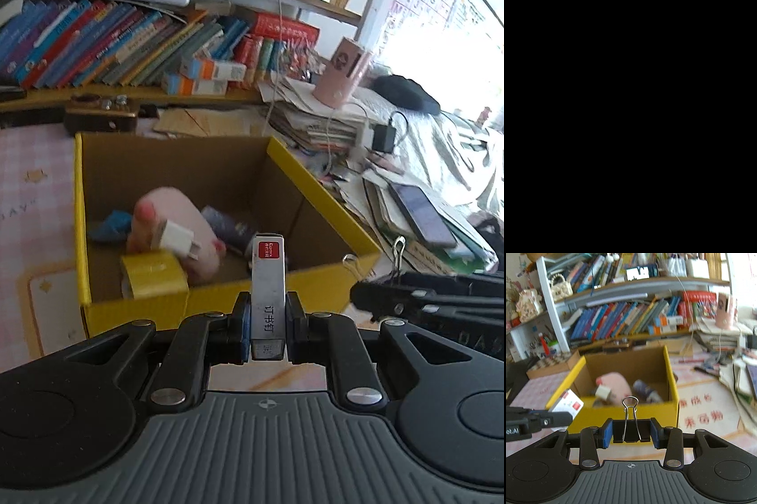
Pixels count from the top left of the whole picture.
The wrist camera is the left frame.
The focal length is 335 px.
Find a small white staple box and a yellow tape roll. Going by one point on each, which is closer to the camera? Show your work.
Small white staple box: pixel (268, 290), depth ≈ 12.3 cm
Yellow tape roll: pixel (155, 274), depth ≈ 23.8 cm
Comparison: 12.3 < 23.8
Answer: small white staple box
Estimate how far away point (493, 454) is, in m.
0.04
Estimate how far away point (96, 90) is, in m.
0.60
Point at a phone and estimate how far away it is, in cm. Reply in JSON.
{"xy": [423, 214], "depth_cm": 51.5}
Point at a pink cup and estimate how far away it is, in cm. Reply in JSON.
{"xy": [345, 71], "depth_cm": 68.0}
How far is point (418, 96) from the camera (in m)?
1.25
